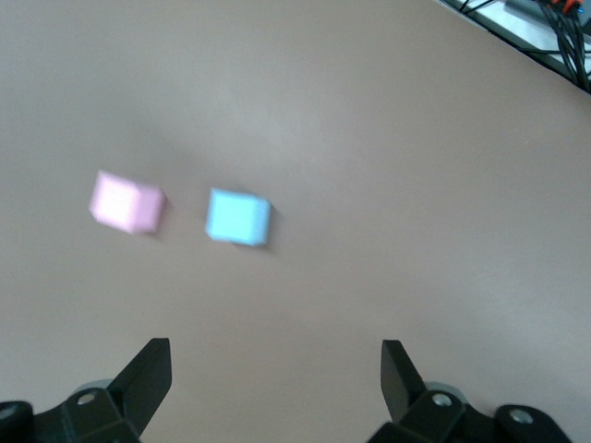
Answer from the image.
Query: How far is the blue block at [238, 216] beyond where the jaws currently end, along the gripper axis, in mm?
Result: 304 millimetres
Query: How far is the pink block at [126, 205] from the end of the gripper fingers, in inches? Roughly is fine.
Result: 16 inches
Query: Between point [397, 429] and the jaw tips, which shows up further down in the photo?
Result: point [397, 429]
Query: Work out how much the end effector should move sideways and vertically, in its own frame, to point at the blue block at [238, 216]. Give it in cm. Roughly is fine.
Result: left by 7 centimetres; up by 5 centimetres
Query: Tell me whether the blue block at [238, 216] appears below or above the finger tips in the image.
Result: above
